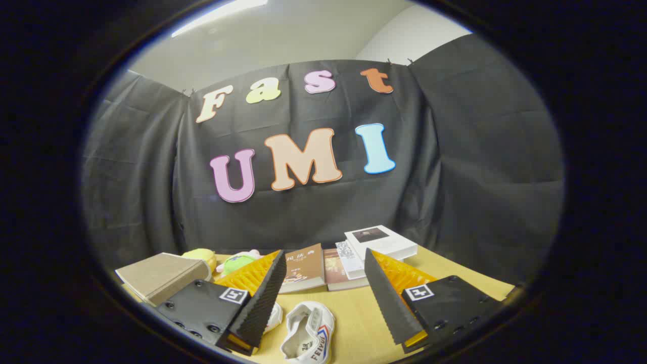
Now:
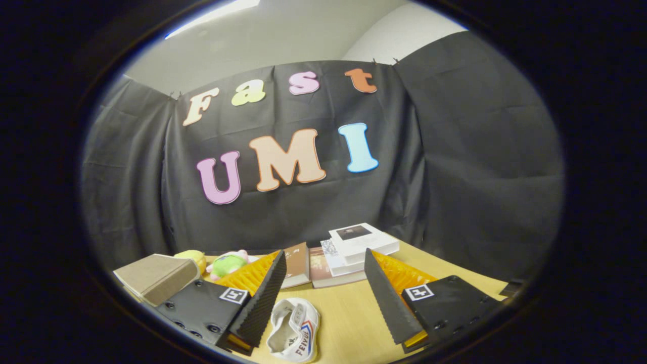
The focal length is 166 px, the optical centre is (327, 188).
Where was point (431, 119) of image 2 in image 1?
[448, 121]
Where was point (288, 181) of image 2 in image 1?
[303, 180]
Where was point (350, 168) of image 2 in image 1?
[366, 169]
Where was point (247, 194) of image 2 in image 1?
[262, 193]
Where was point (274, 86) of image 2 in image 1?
[289, 85]
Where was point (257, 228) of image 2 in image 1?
[270, 228]
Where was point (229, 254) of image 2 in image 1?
[242, 254]
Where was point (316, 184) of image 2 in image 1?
[332, 185]
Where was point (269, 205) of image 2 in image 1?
[284, 205]
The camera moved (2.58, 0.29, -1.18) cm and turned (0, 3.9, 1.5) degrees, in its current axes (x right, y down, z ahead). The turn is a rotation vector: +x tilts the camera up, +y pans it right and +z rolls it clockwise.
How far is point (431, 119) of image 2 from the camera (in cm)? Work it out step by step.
In image 1: (448, 121)
Lens distortion: too large to triangulate
Depth ~ 74.8 cm
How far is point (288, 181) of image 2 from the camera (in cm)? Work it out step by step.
In image 1: (303, 180)
Lens distortion: small
With the camera's turn undone = (303, 180) rotated by (0, -3.9, -1.5) degrees = (291, 181)
Parallax in x = 291 - 288 = 3 px, too small to triangulate
Depth ~ 85.8 cm
